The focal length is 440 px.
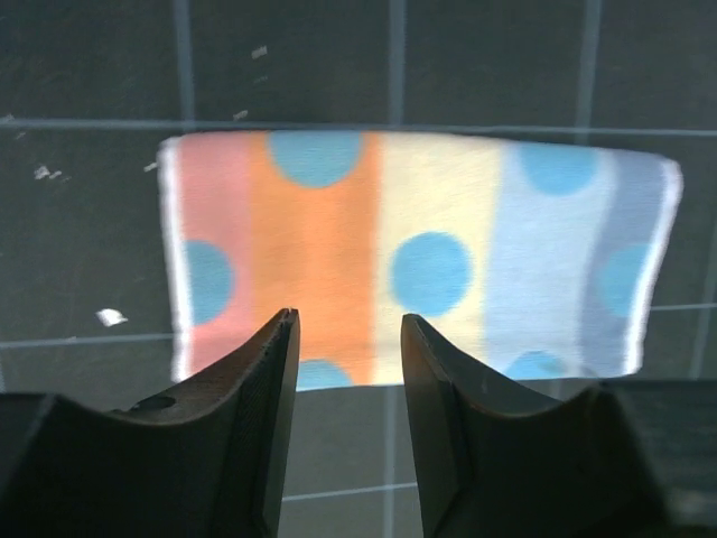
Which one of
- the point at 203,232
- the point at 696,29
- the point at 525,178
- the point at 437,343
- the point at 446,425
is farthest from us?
the point at 696,29

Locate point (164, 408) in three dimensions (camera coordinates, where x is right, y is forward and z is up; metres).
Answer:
(-0.031, 0.070, -0.022)

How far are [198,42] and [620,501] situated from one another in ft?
0.773

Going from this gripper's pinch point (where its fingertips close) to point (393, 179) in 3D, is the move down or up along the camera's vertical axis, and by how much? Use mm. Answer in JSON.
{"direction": "up", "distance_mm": 63}

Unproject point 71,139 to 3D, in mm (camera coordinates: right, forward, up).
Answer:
(-137, 207, 63)

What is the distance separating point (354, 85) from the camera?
223 mm

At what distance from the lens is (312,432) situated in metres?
0.259

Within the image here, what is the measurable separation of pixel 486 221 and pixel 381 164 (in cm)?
6.3

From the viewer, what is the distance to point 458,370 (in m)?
0.093

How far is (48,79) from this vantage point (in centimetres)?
20.1

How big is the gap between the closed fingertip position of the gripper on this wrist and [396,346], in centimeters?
9.0

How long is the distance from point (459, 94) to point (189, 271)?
6.48 inches

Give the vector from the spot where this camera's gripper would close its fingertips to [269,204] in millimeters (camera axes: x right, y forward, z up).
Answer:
(-39, 55, 49)

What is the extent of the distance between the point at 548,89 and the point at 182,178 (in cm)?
19.7

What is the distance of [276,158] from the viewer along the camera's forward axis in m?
0.200

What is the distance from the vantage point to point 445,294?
0.234 metres

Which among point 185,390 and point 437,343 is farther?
point 437,343

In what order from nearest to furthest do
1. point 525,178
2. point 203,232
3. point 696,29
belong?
point 203,232 → point 525,178 → point 696,29

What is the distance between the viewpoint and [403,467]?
274 mm

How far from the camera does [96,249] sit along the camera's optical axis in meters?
0.219

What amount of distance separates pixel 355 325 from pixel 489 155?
10.9 centimetres

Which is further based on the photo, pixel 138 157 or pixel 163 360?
pixel 163 360

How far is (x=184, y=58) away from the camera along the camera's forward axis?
208 millimetres

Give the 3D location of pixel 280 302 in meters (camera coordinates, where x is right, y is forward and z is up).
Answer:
(-0.039, 0.220, -0.015)

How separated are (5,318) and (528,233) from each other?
0.891 feet

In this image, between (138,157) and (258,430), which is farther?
(138,157)

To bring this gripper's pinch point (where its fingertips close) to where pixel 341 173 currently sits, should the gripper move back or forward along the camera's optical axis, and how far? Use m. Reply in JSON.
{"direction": "forward", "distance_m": 0.058}
